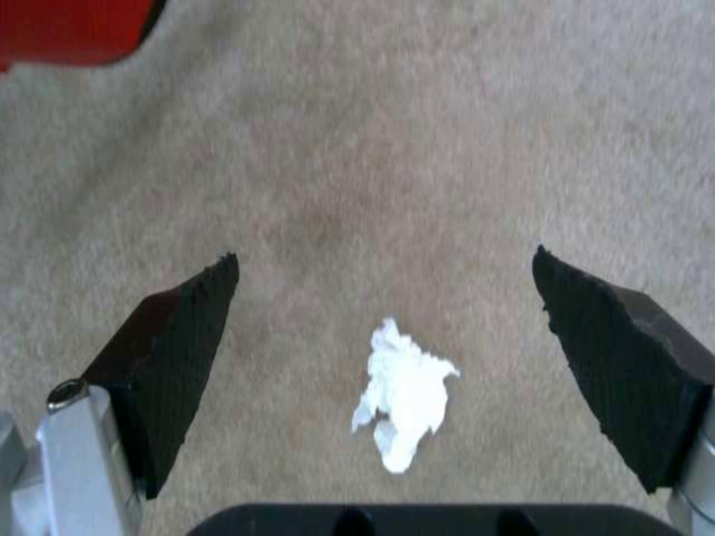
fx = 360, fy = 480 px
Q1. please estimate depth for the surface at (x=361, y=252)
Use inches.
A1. 11.6

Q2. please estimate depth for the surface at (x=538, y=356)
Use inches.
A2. 9.6

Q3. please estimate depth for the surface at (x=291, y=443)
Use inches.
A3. 11.0

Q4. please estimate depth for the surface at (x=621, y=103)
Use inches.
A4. 10.1

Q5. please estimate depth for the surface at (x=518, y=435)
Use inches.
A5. 9.4

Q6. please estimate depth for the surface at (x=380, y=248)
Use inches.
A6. 11.4

